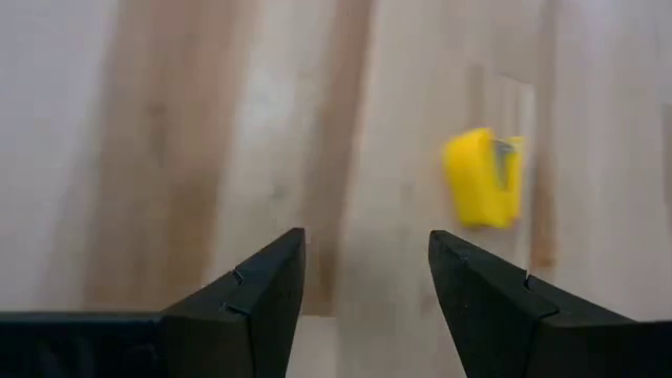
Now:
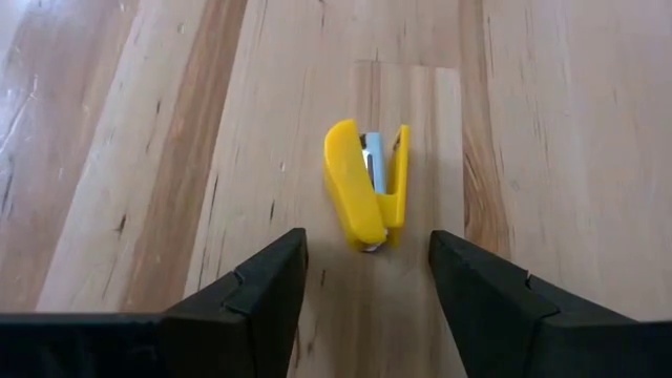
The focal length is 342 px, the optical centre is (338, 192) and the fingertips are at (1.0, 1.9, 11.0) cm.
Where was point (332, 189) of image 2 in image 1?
[455, 182]
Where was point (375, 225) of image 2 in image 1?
[499, 215]
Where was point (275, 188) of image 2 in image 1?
[408, 173]
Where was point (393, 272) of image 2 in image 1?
[497, 249]
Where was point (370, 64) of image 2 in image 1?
[477, 67]
